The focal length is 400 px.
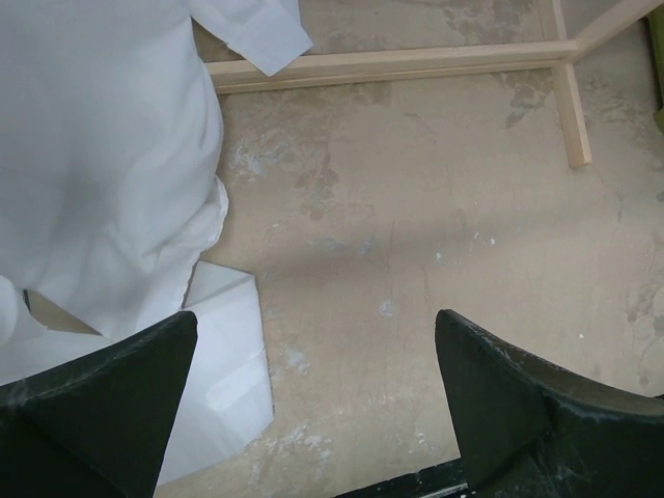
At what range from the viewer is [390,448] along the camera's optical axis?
1.412 ft

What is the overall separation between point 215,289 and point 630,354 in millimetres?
508

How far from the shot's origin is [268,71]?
14.81 inches

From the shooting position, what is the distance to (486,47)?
17.12 inches

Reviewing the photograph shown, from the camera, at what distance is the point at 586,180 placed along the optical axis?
0.51 m

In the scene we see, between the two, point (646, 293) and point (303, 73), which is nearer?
point (303, 73)

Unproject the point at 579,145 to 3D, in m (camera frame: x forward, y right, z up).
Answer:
(0.480, 0.291, 0.128)

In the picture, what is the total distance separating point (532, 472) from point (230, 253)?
1.192ft

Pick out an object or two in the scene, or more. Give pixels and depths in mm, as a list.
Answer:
- white garment (105, 157): 351 mm
- table (436, 206): 459 mm

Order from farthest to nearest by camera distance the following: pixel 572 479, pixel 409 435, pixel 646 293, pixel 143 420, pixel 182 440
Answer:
pixel 646 293 > pixel 409 435 > pixel 182 440 > pixel 143 420 > pixel 572 479

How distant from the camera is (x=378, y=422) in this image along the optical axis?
429 millimetres

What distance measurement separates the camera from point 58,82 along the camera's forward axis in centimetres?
29.5

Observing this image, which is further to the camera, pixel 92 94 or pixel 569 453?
pixel 92 94

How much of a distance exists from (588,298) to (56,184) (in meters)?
0.58

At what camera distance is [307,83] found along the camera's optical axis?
42.4 cm

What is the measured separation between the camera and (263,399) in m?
0.39

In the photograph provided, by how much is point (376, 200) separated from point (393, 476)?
298 mm

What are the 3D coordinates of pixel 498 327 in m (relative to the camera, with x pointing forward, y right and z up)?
(0.466, 0.187, -0.087)
